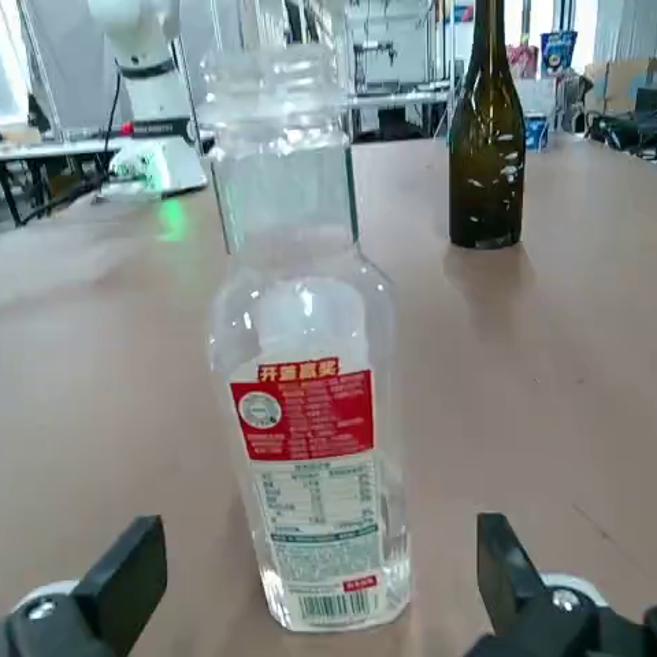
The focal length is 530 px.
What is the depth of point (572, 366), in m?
0.368
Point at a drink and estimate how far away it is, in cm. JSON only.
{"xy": [303, 320], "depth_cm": 14.7}
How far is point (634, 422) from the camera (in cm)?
30.5
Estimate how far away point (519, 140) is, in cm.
58.2
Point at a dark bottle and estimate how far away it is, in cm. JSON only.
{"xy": [487, 151], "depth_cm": 57.8}
